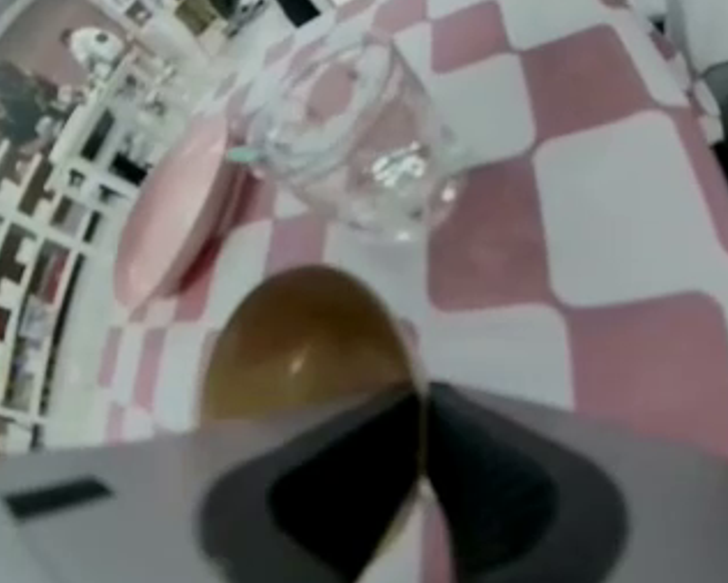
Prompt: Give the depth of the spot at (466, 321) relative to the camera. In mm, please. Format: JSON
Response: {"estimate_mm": 158}

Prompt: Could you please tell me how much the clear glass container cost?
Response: I'm sorry, but the photo doesn't show what it cost, so I can't tell.

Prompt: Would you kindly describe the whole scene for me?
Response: A gripper with dark fingertips is at a brown, rounded object above a pink and white checkered surface. A clear, shiny container and a pink dish are also on the surface. White shelving holding various items is blurry in the background.

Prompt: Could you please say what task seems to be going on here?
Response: The gripper seems to be grasping or moving a brown, rounded object over a checkered surface.

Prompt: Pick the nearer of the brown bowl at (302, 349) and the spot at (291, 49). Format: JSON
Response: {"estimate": "brown bowl at (302, 349)"}

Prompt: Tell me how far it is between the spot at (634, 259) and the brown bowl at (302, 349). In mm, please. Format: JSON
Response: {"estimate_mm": 148}

